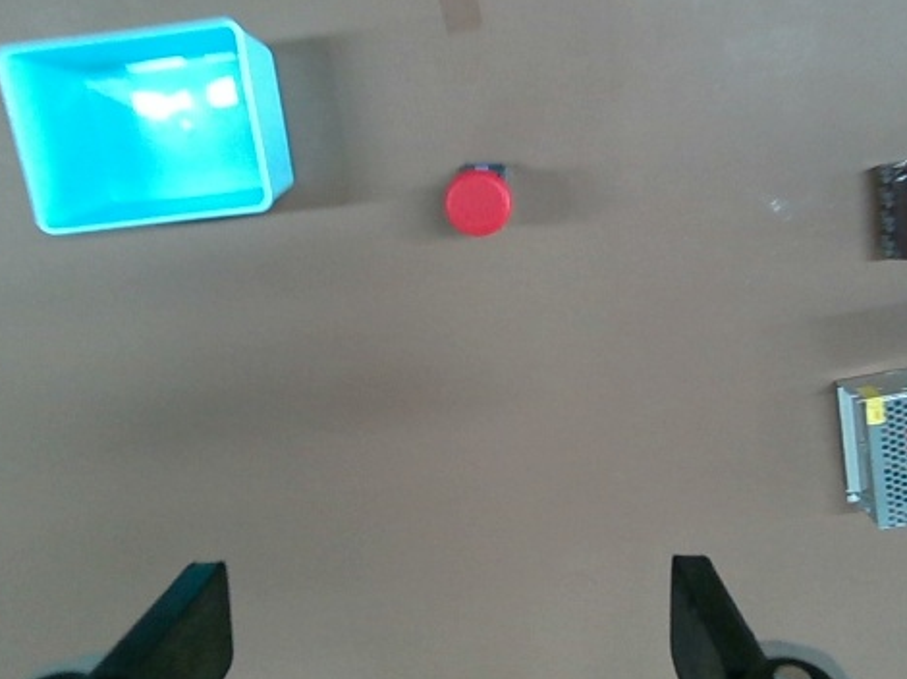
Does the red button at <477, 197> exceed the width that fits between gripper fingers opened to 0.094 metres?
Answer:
Nope
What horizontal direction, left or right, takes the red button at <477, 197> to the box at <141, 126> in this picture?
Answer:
left
